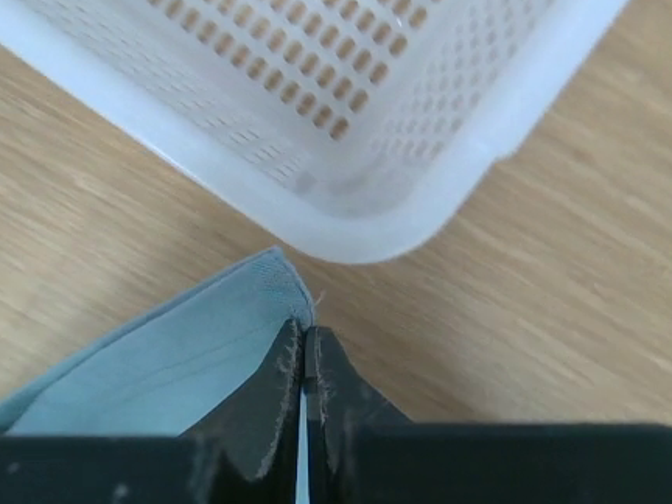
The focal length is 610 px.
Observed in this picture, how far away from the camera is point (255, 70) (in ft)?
0.940

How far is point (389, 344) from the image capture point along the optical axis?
29.9cm

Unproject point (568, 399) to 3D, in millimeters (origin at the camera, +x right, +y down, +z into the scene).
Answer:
(115, 73, 303)

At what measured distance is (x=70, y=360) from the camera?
0.291 metres

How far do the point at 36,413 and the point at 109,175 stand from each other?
0.119 m

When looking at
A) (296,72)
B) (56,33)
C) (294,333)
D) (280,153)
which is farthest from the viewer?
(296,72)

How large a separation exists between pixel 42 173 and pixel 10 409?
11.7 centimetres

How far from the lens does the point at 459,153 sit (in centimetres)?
19.2

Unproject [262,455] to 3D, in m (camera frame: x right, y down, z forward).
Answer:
(-0.009, 0.025, 0.073)

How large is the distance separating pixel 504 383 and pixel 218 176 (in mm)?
186

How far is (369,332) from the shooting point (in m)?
0.298

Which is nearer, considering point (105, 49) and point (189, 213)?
point (105, 49)

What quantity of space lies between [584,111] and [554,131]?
0.057 feet

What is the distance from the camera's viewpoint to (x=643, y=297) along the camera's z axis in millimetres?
302

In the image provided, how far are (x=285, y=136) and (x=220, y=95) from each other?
0.034 metres

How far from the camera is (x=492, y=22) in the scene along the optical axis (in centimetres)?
23.7

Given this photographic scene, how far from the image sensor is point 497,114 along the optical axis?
0.191m

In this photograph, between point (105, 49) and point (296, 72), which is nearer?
point (105, 49)

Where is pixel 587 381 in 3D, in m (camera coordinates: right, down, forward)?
(0.124, 0.064, 0.303)

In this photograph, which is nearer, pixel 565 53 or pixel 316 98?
pixel 565 53

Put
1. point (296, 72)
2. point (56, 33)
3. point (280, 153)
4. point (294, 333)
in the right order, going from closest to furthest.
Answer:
1. point (294, 333)
2. point (56, 33)
3. point (280, 153)
4. point (296, 72)

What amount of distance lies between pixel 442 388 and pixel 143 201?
0.562ft

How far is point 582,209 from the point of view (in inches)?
11.78
